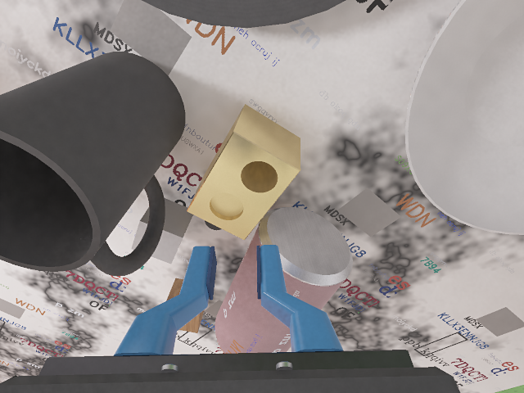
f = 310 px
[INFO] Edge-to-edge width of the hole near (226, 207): 2 cm
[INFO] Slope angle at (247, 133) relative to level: 90 degrees
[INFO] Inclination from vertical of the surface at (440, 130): 57 degrees
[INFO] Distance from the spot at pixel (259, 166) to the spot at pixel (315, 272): 7 cm
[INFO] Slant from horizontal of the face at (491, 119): 0 degrees
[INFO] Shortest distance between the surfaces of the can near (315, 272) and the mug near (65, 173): 6 cm
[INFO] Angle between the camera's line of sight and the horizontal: 54 degrees
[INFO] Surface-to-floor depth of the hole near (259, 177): 3 cm
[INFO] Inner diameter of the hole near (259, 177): 2 cm
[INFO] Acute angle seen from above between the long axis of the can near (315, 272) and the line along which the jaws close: 70 degrees
